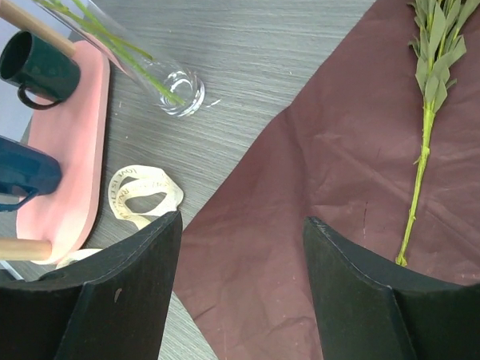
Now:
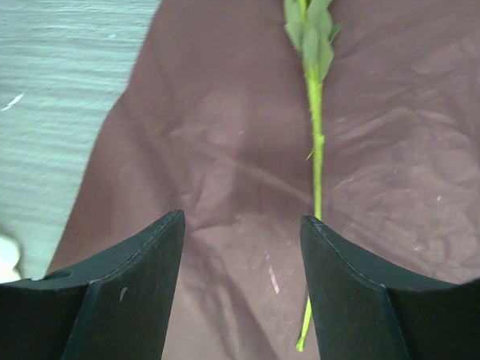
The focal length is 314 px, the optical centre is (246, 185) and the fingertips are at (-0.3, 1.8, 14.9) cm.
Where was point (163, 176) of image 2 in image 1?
[300, 163]
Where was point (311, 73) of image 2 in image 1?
[428, 105]
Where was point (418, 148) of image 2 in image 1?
out of view
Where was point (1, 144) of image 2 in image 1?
[196, 127]
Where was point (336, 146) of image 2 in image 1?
[438, 163]
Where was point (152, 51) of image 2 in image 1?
[314, 83]
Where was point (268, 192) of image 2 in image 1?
[376, 188]
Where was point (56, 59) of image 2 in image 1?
[249, 82]
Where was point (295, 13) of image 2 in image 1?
[424, 68]
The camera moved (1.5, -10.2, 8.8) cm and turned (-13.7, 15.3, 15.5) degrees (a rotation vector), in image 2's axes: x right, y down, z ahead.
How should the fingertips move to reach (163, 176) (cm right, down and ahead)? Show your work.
In image 1: (300, 163)
Lens distortion: small
Without the rotation = (300, 163) rotated by (13.7, -15.3, -15.5) degrees = (198, 83)
Parallax in y = 83 - 176 = -93 px
Pixels from centre = 83 - 185 = -102 px
Depth = (focal length · move down - pixels from centre · move ahead) / parallax = (314 · (-10.2) - (-102) · 8.8) / (-93) = (-3202.8 - (-897.6)) / (-93) = -2305.2 / (-93) = 24.8 cm
Right of the camera = (x - centre x) · depth / focal length = (163 - 246) · 24.8 / 314 = -6.6 cm
Down from the camera = (y - centre y) · depth / focal length = (176 - 185) · 24.8 / 314 = -0.7 cm
Offset = (right, down, depth) - fingertips = (-6.6, -0.7, 24.8) - (-0.3, 1.8, 14.9) = (-6.3, -2.5, 9.9) cm
Is that point where the fingertips would close? no
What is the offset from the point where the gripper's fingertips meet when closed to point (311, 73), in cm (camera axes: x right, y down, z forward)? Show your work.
In image 1: (428, 105)
Lens distortion: small
Without the rotation = (428, 105) rotated by (13.7, -15.3, -15.5) degrees = (306, -5)
Parallax in y = -5 - 73 = -78 px
Pixels from centre = -5 - 185 = -190 px
Depth = (focal length · move down - pixels from centre · move ahead) / parallax = (314 · (-10.2) - (-190) · 8.8) / (-78) = (-3202.8 - (-1672)) / (-78) = -1530.8 / (-78) = 19.6 cm
Right of the camera = (x - centre x) · depth / focal length = (311 - 246) · 19.6 / 314 = 4.1 cm
Down from the camera = (y - centre y) · depth / focal length = (73 - 185) · 19.6 / 314 = -7.0 cm
Offset = (right, down, depth) - fingertips = (4.1, -7.0, 19.6) - (-0.3, 1.8, 14.9) = (4.4, -8.8, 4.7) cm
Is that point where the fingertips would close? no
